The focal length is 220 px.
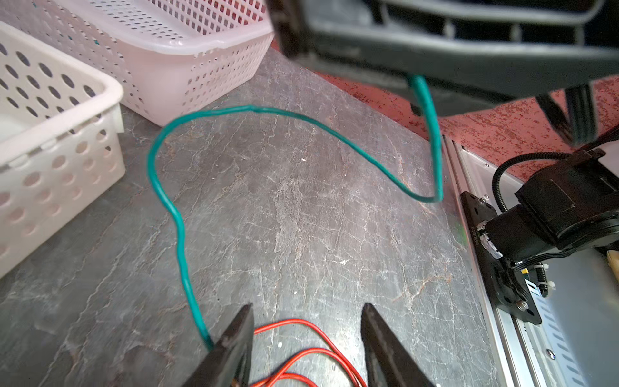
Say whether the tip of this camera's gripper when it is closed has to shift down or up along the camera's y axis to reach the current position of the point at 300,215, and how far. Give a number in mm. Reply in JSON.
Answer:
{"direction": "up", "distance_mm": 26}

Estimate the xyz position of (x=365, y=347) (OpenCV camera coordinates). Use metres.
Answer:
(0.023, 0.058, 0.087)

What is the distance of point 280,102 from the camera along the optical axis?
364 millimetres

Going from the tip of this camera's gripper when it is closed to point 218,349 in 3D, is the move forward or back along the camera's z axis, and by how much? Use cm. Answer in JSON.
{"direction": "back", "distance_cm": 2.5}

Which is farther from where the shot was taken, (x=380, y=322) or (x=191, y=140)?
(x=191, y=140)

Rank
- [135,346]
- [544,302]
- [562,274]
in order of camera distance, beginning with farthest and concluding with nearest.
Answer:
[562,274] → [544,302] → [135,346]

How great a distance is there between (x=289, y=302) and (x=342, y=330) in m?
0.051

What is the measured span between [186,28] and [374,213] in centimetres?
41.1

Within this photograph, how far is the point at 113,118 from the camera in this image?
0.153 m

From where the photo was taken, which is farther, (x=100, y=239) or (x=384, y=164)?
(x=384, y=164)

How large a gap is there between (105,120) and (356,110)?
0.407 meters

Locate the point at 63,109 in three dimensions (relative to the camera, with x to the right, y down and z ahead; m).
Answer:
(-0.185, -0.059, 0.165)

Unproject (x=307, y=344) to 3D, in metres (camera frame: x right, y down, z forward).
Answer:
(0.000, 0.114, 0.173)

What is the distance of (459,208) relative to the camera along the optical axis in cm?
38.4

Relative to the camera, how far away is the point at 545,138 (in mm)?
507

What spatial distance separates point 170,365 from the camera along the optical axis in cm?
13.7

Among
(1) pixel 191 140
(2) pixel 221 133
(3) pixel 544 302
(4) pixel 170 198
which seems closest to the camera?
(4) pixel 170 198

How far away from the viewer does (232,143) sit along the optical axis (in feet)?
0.885

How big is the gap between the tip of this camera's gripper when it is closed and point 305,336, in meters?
0.100

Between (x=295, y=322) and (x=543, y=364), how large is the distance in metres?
0.298

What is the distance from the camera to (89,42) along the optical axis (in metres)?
0.163

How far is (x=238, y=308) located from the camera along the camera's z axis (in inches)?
6.66

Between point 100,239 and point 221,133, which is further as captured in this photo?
point 221,133

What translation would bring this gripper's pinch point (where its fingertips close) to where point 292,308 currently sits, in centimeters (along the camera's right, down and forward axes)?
(-1.3, 4.2, 8.9)

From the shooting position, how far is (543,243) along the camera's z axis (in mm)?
268

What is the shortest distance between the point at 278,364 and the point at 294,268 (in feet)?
0.229

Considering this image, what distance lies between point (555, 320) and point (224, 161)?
1.575 feet
